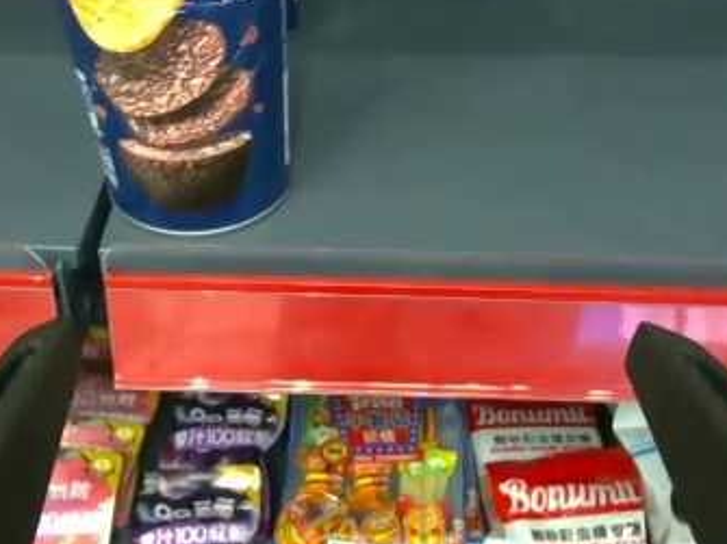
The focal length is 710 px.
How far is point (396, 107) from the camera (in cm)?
29.3
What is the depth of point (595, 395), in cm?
23.9
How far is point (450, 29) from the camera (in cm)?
33.6
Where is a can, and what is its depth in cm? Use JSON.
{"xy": [179, 35], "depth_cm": 19.3}
